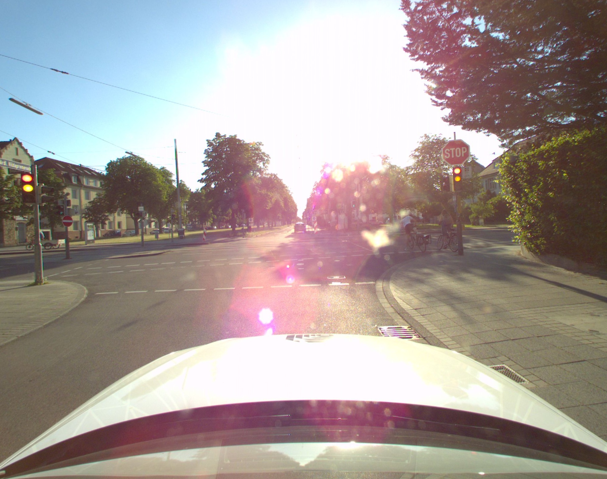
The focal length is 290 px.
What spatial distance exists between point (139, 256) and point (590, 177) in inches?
672

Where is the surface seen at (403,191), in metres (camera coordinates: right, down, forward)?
(11.19, -5.28, 32.32)

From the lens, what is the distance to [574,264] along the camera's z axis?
259 inches

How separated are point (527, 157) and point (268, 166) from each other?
145 feet

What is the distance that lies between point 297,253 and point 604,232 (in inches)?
390

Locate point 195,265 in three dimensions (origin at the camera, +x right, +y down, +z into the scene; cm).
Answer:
(-419, 98, 1144)

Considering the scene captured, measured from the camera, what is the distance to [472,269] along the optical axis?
24.9ft

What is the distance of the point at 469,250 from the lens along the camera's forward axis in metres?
12.0

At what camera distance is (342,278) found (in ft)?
25.7

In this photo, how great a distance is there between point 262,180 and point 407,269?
40.1m

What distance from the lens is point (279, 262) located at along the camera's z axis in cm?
1109

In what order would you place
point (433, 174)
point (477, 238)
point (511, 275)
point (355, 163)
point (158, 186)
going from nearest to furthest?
point (511, 275)
point (477, 238)
point (355, 163)
point (433, 174)
point (158, 186)

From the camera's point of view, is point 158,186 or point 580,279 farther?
point 158,186

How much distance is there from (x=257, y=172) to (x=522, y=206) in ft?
141

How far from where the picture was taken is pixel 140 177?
57.3m

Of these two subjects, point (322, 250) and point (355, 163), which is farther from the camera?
point (355, 163)

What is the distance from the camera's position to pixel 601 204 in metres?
5.58

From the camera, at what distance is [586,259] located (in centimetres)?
636

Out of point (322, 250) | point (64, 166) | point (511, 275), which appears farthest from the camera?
point (64, 166)

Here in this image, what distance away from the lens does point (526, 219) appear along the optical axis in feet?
25.7

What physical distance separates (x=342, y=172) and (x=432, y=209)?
28.3 m

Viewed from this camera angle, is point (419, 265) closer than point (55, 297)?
No

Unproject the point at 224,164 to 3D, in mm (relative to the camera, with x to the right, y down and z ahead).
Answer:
(-9956, -9320, 36416)
